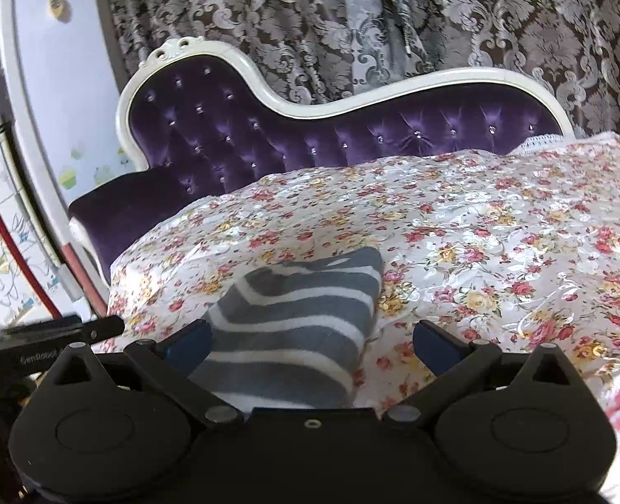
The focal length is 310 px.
* **range to the surface at (431, 105) (millimetres):** 602
* **extra depth of the surface at (446, 35) over the surface at (401, 355) (millimetres):** 304
* **the surface at (491, 190) compared to the surface at (180, 242), nearer:** surface at (491, 190)
* **measured depth of the surface at (535, 341) (millimetres):** 177
* **measured depth of the surface at (217, 263) (millimetres):** 446
* **real distance the surface at (431, 105) to the surface at (535, 341) (millimetres):** 588
* **the surface at (217, 263) to the surface at (180, 242) dist (millimetres):** 190
